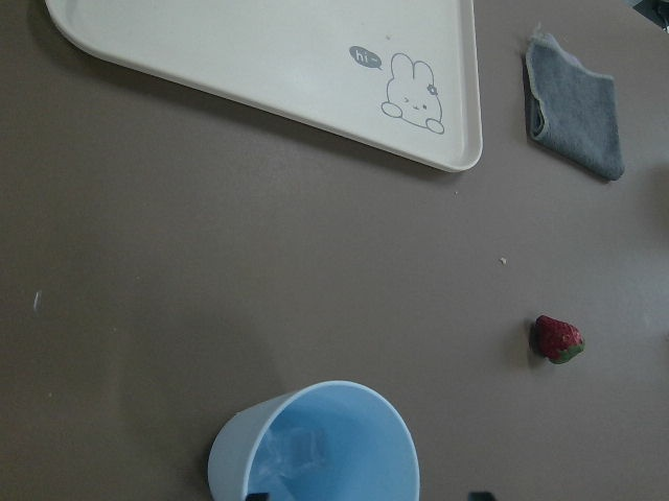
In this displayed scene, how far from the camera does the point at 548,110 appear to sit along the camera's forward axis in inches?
17.53

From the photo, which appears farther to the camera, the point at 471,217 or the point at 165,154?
the point at 471,217

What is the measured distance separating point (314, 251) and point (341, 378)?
79 mm

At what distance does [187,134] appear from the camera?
0.924 ft

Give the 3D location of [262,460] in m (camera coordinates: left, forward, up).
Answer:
(0.036, 0.246, -0.105)

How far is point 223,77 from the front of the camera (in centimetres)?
30.1

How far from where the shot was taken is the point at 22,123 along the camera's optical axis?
0.788 ft

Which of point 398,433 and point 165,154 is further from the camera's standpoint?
point 165,154

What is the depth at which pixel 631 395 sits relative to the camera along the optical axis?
1.371ft

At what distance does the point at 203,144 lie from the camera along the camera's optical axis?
285 millimetres

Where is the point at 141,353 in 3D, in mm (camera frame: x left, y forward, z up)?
(95, 240, -49)

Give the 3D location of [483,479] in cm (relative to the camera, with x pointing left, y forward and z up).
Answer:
(-9.8, 31.9, -14.9)

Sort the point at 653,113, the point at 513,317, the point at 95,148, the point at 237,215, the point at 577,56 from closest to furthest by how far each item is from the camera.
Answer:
the point at 95,148 → the point at 237,215 → the point at 513,317 → the point at 577,56 → the point at 653,113

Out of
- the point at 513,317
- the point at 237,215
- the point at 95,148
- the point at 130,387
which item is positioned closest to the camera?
the point at 130,387

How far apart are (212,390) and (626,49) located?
0.62 meters

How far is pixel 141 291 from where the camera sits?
247 millimetres

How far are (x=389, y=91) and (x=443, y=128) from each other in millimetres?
54

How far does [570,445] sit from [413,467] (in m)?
0.22

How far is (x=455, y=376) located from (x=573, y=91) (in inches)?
12.86

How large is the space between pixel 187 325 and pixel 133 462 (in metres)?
0.07

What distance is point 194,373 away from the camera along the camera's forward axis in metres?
0.25

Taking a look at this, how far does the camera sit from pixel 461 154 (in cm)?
38.7

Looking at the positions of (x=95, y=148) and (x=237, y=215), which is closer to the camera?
(x=95, y=148)
